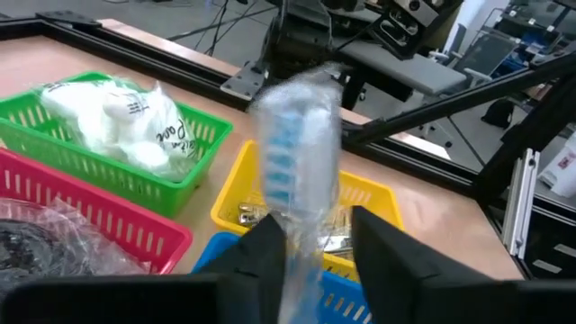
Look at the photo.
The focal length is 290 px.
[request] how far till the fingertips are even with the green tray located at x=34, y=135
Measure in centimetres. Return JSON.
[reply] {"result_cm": 9.1}
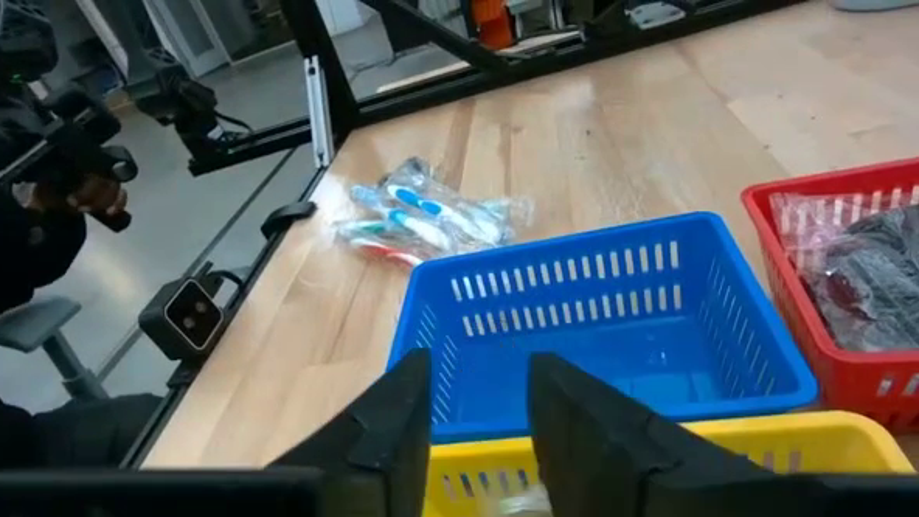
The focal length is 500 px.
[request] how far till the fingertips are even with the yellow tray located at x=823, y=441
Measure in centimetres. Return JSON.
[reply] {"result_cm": 2.4}
